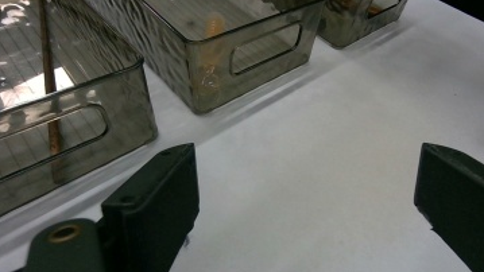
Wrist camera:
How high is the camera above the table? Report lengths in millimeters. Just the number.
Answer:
201
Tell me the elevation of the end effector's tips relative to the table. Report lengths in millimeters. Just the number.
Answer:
110
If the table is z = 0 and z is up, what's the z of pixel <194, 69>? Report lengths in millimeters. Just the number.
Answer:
52
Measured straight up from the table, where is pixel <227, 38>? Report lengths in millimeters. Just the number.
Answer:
73
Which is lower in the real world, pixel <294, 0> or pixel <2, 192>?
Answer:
pixel <2, 192>
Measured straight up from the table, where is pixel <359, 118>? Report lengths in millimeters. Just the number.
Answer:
0
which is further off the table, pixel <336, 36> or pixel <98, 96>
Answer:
pixel <98, 96>
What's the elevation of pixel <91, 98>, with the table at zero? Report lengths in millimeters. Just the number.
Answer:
66
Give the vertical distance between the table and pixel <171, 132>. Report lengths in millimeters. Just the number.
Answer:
0
